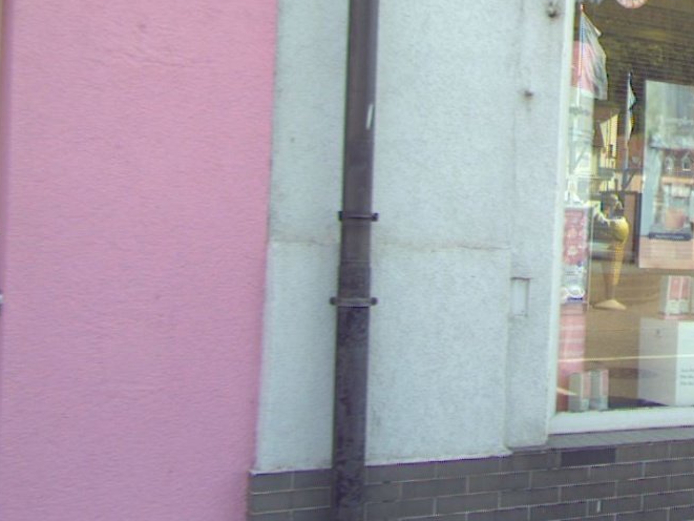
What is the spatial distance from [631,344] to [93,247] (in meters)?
2.44

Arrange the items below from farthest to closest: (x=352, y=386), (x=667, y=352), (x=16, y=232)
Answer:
1. (x=667, y=352)
2. (x=352, y=386)
3. (x=16, y=232)

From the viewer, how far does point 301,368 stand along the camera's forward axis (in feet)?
11.9

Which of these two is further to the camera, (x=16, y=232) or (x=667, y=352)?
(x=667, y=352)

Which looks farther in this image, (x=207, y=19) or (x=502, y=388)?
(x=502, y=388)

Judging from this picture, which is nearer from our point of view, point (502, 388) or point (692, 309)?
point (502, 388)

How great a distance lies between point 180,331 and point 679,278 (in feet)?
7.53

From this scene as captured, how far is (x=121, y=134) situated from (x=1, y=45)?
1.30 feet

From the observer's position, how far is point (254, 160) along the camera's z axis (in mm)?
3600

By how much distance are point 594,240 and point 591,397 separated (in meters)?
0.76

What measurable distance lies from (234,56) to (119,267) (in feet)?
2.42

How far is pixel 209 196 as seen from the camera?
354 cm

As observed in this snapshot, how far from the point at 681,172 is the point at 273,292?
2.21 meters

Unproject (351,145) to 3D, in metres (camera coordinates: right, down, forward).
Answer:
(0.03, -0.38, 3.64)

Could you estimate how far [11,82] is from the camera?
3364mm

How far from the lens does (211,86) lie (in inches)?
139

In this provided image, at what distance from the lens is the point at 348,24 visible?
3.50 metres

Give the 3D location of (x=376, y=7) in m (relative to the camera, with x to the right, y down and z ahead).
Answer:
(0.11, -0.85, 3.71)

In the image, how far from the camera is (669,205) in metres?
4.68

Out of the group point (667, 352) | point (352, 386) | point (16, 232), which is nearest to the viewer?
point (16, 232)

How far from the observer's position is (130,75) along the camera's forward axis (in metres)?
3.45

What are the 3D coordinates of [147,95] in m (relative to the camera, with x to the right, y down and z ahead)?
(-0.59, -0.50, 3.48)

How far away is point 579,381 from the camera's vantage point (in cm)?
436
